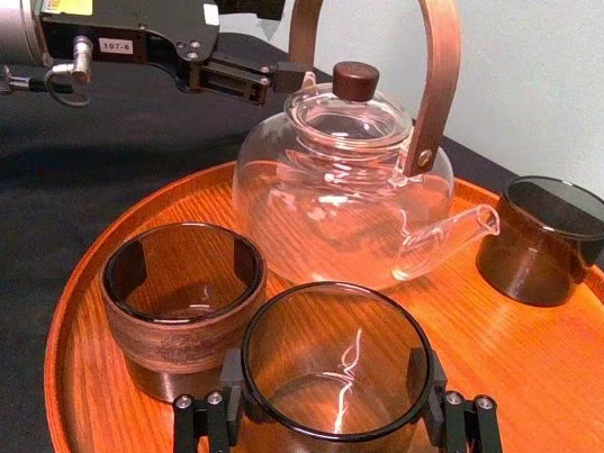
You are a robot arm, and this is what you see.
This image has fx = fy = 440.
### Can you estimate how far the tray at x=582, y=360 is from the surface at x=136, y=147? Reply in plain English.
My estimate is 391 mm.

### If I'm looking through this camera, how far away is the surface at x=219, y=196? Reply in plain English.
Around 354 mm.

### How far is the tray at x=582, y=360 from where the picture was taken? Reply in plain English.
I'd estimate 247 mm.

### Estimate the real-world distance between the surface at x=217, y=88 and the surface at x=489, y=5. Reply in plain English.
Estimated: 311 mm.

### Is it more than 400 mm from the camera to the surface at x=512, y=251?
No.

